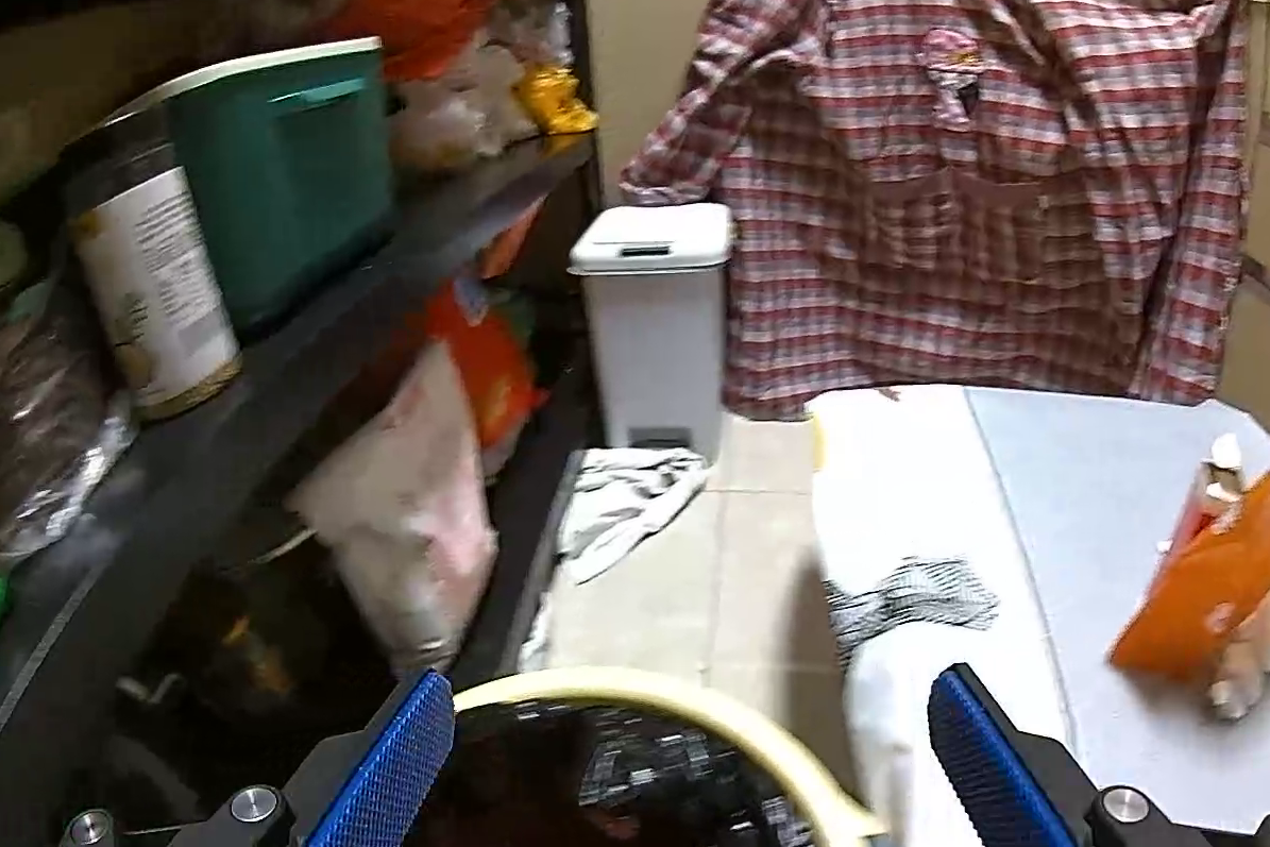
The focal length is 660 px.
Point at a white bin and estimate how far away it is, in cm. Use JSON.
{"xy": [647, 267], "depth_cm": 76.3}
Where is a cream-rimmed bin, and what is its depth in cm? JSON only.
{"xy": [842, 828], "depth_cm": 27.9}
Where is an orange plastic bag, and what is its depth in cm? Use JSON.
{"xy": [1214, 578], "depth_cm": 23.9}
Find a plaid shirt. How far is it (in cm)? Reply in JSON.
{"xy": [971, 170], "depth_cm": 79.8}
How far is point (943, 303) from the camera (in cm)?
97.8
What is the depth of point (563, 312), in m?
1.048
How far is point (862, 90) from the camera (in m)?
0.805
